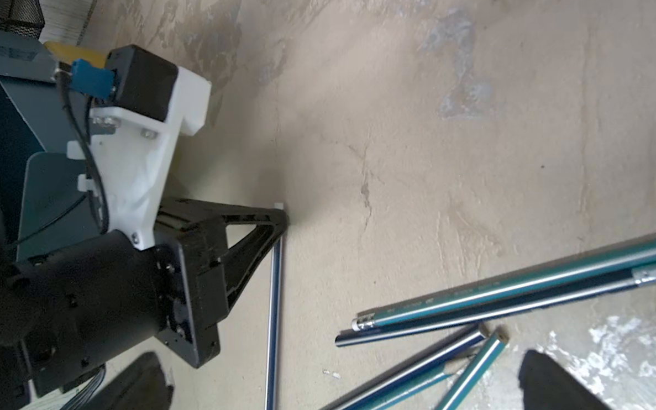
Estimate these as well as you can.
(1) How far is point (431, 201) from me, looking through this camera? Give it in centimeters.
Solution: Approximately 20.7 cm.
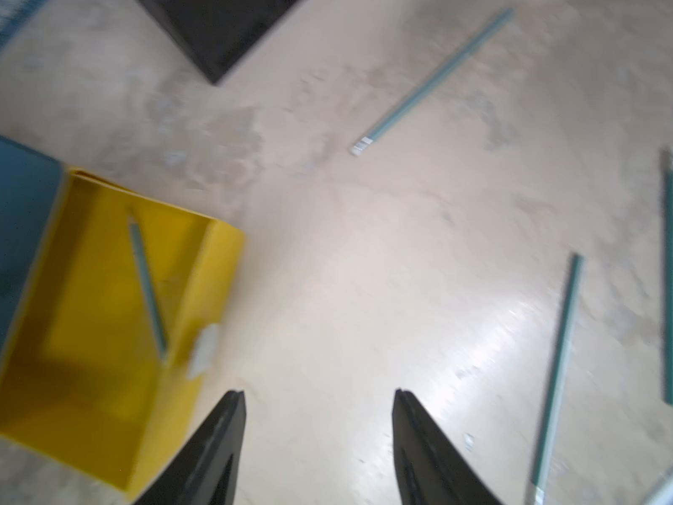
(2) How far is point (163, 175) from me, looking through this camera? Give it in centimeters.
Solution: Approximately 25.8 cm.
